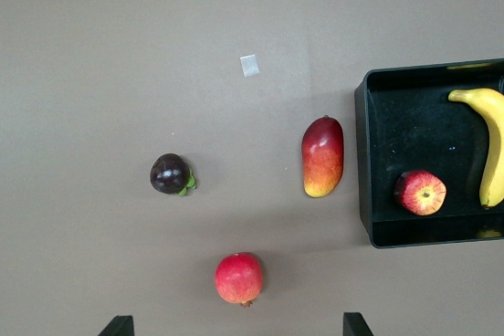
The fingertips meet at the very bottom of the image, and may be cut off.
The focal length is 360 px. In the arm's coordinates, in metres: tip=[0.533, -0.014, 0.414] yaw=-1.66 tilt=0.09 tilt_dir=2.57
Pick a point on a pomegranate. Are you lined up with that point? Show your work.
Pomegranate: at (238, 271)
Spot straight below the gripper: (268, 182)
Offset right in the image ≈ -0.045 m
Offset up in the image ≈ -0.127 m
Image right, in the arm's axes = (cos(yaw), sin(yaw)) = (cos(-1.66), sin(-1.66)) = (-0.089, -0.996)
Image up, in the arm's axes = (-sin(yaw), cos(yaw)) = (0.996, -0.089)
Move = offset right × image right + offset up × image up = -0.045 × (-0.089, -0.996) + (-0.127) × (0.996, -0.089) = (-0.122, 0.056) m
New position = tip + move = (0.533, -0.014) + (-0.122, 0.056) = (0.411, 0.042) m
Length of the move = √((-0.122)² + 0.056²) = 0.134 m
Lined up (within 0.02 m)? 0.134 ≥ 0.02, so no
